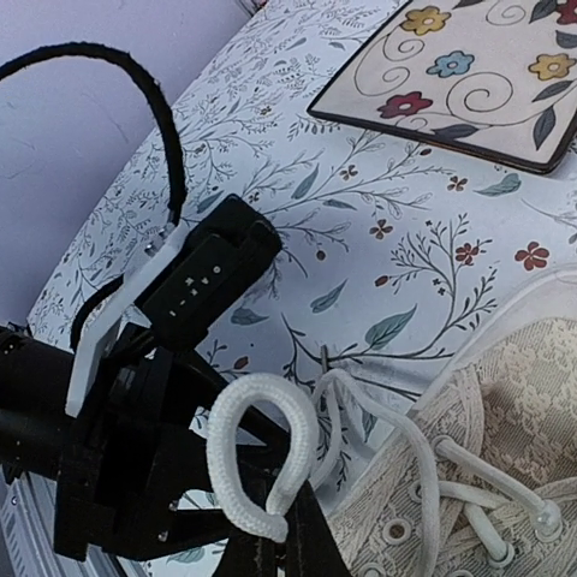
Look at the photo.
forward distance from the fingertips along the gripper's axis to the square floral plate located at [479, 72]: 21.8 cm
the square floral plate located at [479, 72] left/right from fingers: right 14.3 cm
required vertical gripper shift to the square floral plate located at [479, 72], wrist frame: up 12.2 cm
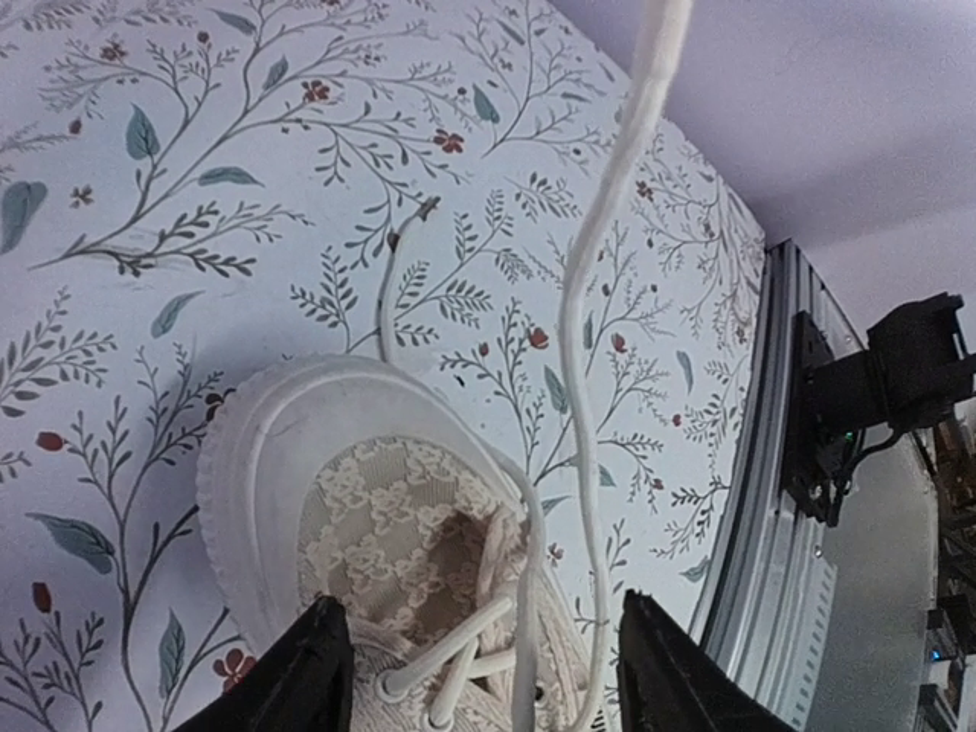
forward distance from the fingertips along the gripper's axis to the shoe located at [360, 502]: 4.0 cm
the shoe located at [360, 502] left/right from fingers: left 3.3 cm
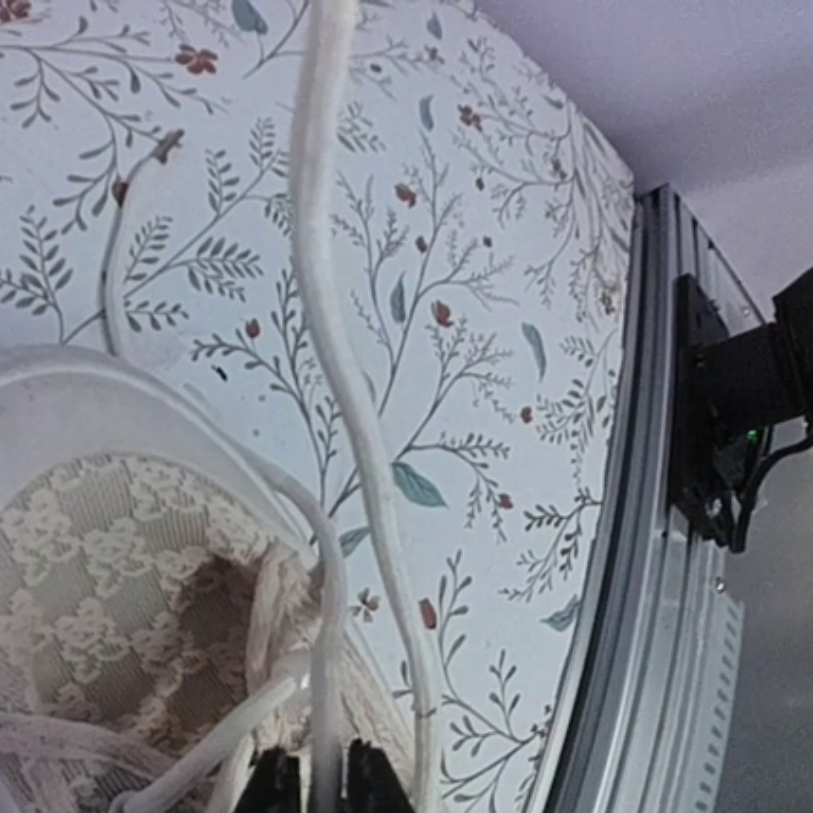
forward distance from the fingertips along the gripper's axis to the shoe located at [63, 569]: 2.8 cm
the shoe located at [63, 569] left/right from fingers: left 4.8 cm
